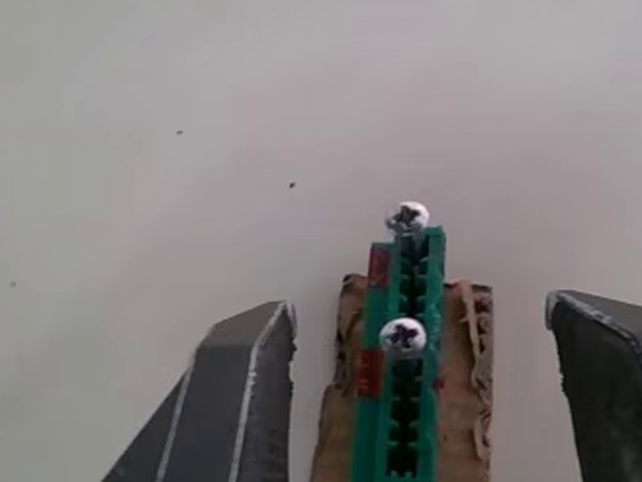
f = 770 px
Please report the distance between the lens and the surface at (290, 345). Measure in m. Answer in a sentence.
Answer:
In this image, the depth of the surface at (290, 345) is roughly 0.100 m.
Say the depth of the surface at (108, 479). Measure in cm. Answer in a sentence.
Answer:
The surface at (108, 479) lies at roughly 6.5 cm from the camera.
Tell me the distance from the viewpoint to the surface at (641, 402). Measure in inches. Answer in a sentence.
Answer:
The distance from the camera to the surface at (641, 402) is 2.8 in.
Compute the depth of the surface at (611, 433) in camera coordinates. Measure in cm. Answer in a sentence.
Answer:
Relative to the camera, the surface at (611, 433) sits at a depth of 7.6 cm.
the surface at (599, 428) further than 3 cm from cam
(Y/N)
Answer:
Y.
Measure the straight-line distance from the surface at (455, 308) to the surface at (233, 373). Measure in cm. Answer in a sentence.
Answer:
In the real scene, the surface at (455, 308) and the surface at (233, 373) are separated by 6.2 cm, point to point.
